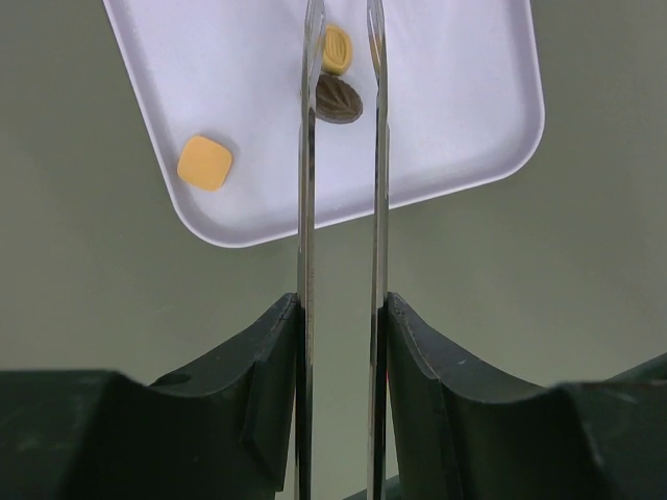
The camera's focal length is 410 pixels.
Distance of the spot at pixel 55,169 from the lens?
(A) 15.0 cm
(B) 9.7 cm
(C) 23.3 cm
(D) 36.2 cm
C
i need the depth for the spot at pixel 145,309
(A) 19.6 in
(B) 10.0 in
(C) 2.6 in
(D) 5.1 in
B
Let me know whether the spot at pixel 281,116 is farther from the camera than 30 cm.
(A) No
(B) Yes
A
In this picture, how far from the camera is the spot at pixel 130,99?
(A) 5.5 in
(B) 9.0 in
B
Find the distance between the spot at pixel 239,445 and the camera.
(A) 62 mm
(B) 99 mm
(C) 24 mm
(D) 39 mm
A
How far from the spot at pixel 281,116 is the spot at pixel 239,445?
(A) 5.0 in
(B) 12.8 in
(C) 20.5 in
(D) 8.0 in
D
